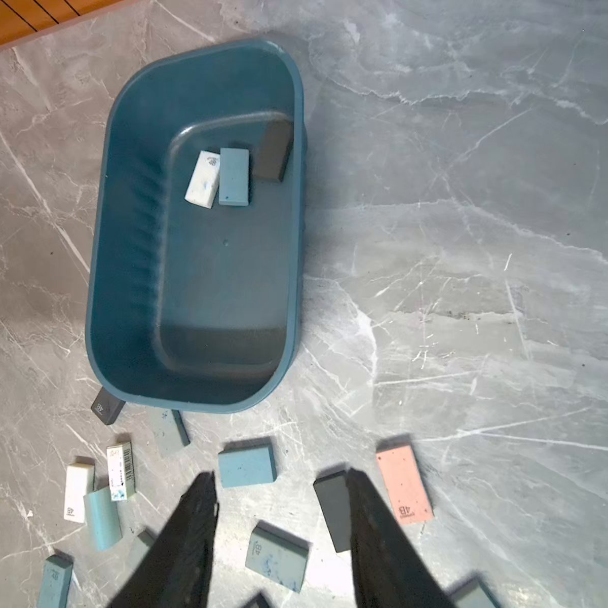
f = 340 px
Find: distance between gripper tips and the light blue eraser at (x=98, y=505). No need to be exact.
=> 29 cm
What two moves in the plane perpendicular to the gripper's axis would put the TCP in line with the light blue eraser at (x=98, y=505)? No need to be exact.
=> 16 cm left, then 20 cm down
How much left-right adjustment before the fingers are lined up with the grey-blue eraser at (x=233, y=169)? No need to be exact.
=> 4 cm left
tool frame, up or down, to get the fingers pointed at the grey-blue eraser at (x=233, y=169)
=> up
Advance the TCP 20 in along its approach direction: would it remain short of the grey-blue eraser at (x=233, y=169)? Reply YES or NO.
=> NO
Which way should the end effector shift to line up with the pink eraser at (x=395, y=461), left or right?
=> right
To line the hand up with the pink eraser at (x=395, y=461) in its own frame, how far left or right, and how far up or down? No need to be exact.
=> 8 cm right, then 11 cm down
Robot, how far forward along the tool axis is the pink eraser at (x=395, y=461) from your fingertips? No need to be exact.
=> 10 cm
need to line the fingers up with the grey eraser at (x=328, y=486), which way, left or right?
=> right
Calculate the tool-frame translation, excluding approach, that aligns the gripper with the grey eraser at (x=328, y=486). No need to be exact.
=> 3 cm right, then 14 cm down
